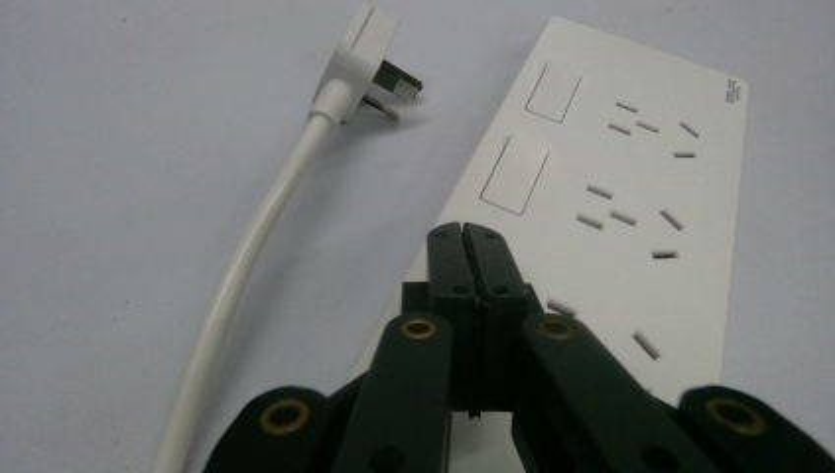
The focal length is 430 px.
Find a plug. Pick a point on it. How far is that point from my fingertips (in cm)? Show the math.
Where the fingertips would meet: pixel (456, 261), depth ≈ 11.2 cm
Plug: pixel (361, 67), depth ≈ 14.9 cm
Ahead = object depth − fingertip depth = 14.9 − 11.2 = 3.7 cm
Right of the fingertips ≈ -3.0 cm
Down from the fingertips ≈ -6.5 cm
Distance = √(ahead² + right² + down²) = √(3.7² + (-3.0)² + (-6.5)²) = 8.1 cm
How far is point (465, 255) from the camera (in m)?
0.09
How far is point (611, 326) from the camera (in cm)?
11.3
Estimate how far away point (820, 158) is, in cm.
18.3
